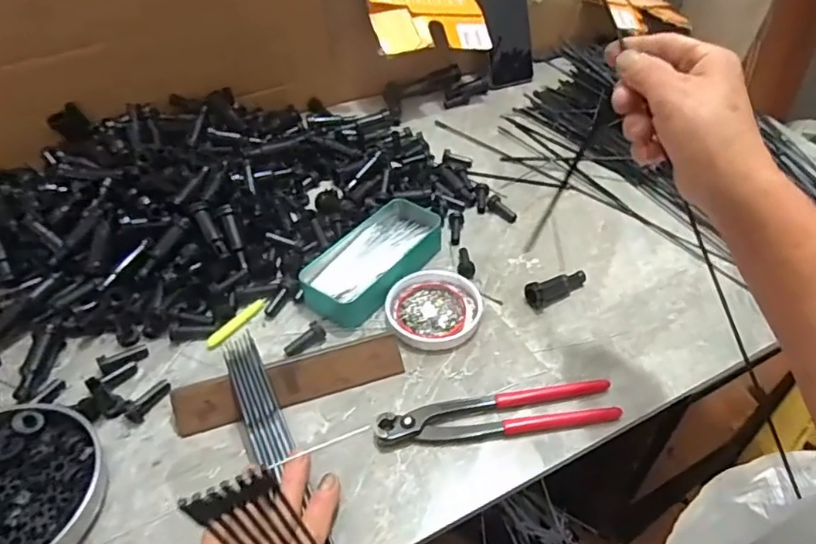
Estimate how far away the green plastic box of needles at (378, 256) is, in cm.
56.4
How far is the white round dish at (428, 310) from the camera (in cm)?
54.0
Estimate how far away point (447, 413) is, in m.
0.457
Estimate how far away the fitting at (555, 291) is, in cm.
56.5
